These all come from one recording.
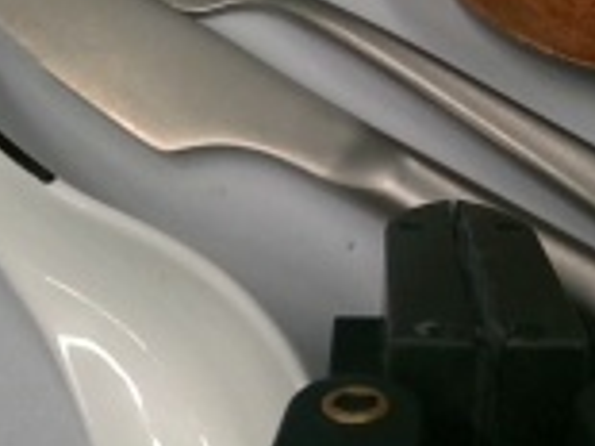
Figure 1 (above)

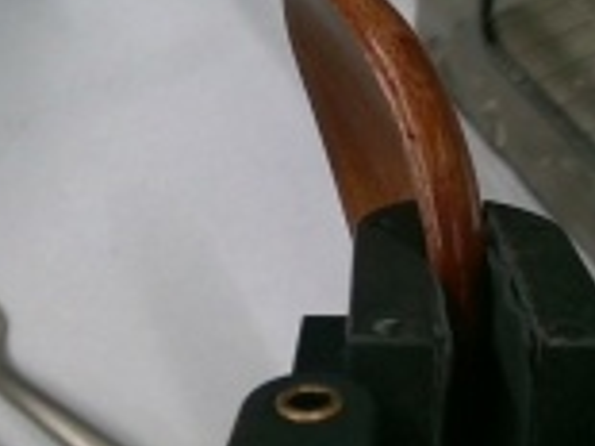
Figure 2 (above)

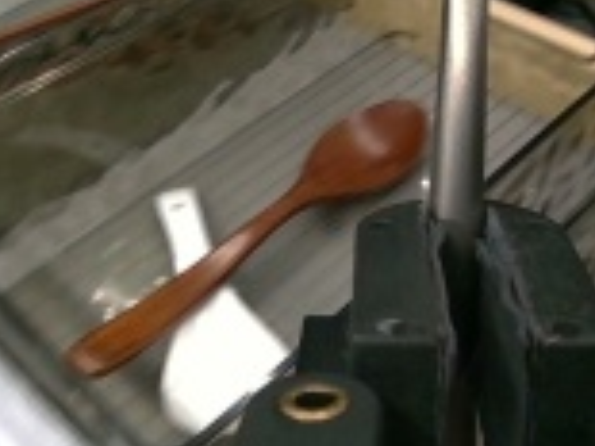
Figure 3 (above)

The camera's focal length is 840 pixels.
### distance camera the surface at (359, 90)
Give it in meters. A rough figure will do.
approx. 0.41 m

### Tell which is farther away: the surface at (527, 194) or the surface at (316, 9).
the surface at (316, 9)

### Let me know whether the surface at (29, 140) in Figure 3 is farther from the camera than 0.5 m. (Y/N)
N

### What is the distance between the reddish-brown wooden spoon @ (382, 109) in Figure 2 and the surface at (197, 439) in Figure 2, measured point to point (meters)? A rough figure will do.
approx. 0.10 m

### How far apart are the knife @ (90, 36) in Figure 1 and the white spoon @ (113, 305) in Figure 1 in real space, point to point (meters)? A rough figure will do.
approx. 0.06 m

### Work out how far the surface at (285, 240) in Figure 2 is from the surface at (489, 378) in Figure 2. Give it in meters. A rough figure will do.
approx. 0.11 m

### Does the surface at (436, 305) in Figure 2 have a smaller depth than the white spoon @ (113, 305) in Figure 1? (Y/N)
Y

